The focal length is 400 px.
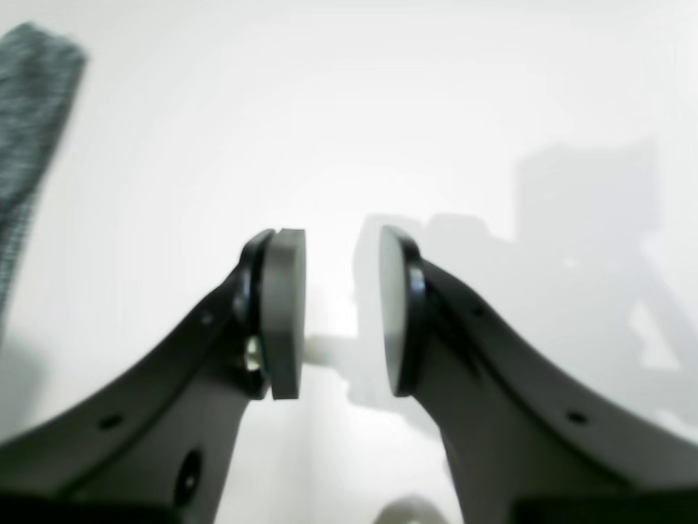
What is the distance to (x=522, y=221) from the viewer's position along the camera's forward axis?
153 mm

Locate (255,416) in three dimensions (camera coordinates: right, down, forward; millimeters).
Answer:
(-40, 67, 170)

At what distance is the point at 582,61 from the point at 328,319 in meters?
0.142

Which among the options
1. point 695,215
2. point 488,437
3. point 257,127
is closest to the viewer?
point 488,437

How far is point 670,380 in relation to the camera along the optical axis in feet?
0.447

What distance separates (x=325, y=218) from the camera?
0.173 m

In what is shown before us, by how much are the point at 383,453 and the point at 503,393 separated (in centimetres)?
11.0

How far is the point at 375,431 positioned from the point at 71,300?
0.168 m

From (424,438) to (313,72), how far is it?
16.4 cm

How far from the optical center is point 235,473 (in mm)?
169

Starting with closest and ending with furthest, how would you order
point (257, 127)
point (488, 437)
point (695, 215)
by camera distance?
point (488, 437) → point (695, 215) → point (257, 127)

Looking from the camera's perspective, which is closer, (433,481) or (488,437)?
(488,437)

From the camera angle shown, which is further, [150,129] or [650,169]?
[150,129]

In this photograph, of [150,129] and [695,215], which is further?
[150,129]

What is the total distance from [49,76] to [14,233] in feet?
0.304

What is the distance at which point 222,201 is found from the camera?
0.610 ft

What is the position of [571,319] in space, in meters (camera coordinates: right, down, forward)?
(0.079, 0.020, 0.145)

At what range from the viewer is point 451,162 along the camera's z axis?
6.38 inches

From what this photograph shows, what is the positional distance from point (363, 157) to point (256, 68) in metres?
0.073

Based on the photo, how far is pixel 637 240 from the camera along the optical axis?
0.143m

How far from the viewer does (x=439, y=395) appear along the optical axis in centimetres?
8.3

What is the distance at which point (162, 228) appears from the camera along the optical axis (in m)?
0.193

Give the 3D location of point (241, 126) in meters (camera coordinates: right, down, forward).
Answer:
(-0.052, -0.064, 0.189)
